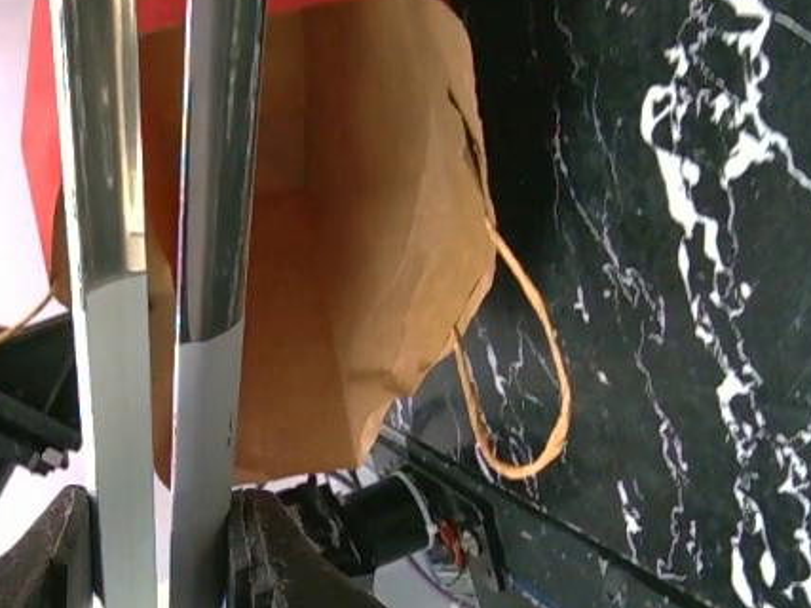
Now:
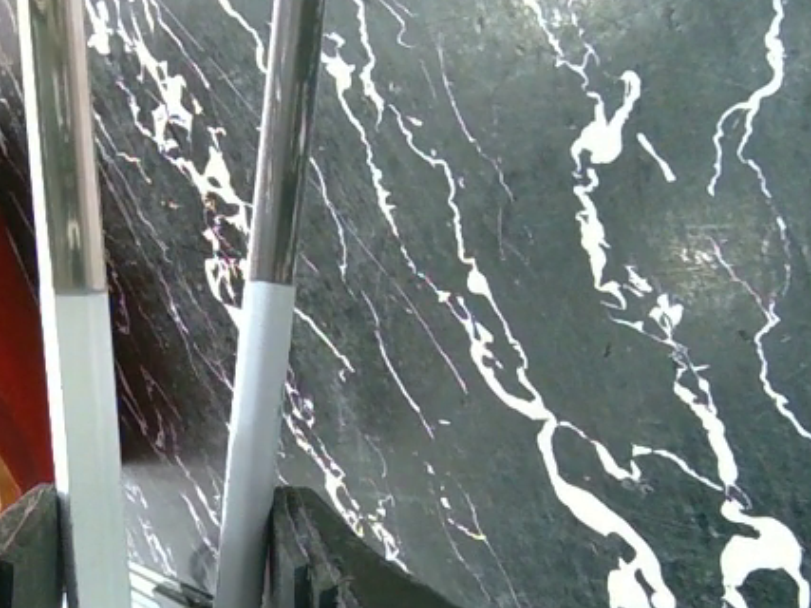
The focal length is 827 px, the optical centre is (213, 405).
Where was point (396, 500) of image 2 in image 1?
out of view
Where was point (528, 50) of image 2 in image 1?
out of view
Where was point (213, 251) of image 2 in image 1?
[670, 78]
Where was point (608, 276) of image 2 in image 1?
out of view
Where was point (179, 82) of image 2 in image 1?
out of view
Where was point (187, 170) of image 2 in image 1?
out of view
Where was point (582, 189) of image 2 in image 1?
out of view
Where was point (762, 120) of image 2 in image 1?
out of view
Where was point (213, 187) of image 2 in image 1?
out of view
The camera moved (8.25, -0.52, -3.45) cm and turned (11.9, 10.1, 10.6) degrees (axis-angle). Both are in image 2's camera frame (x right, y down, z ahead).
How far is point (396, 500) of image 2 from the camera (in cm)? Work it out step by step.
In image 1: out of view, so can't triangulate
Estimated depth ≈ 31.4 cm
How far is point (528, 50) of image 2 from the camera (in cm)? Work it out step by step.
In image 1: out of view, so can't triangulate
Estimated depth ≈ 17.3 cm
